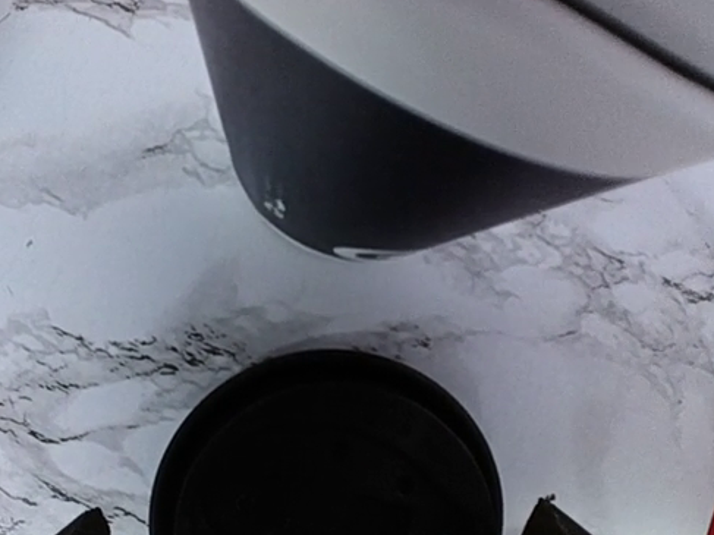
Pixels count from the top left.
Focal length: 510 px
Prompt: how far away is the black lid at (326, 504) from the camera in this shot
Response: Estimated at 4.0 inches.

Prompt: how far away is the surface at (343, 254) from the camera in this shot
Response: Estimated at 5.0 inches.

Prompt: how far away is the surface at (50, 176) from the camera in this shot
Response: Estimated at 4.8 inches.

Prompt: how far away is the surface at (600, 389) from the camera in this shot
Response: Estimated at 5.7 inches.

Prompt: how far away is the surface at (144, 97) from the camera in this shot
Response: Estimated at 5.1 inches.

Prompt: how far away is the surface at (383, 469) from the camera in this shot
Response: Estimated at 4.1 inches.

